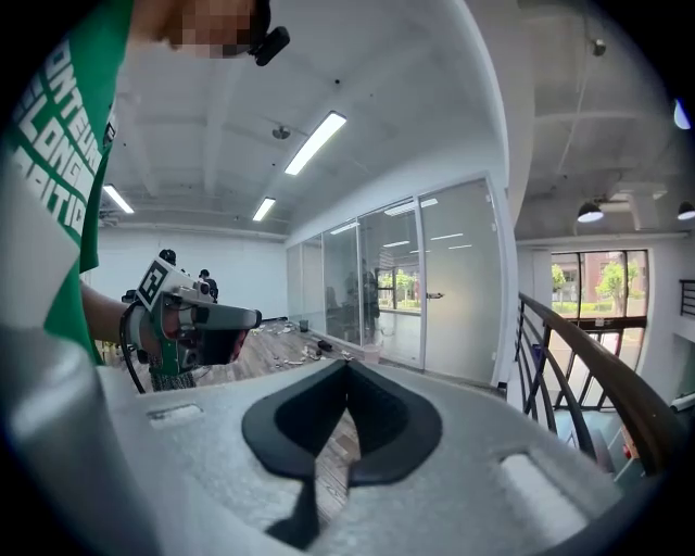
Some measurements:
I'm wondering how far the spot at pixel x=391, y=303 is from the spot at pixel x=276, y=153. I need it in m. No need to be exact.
3.4 m

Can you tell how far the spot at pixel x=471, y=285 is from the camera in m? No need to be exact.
1.6 m

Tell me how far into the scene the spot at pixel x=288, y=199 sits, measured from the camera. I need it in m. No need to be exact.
4.2 m

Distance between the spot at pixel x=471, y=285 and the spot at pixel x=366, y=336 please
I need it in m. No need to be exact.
1.8 m

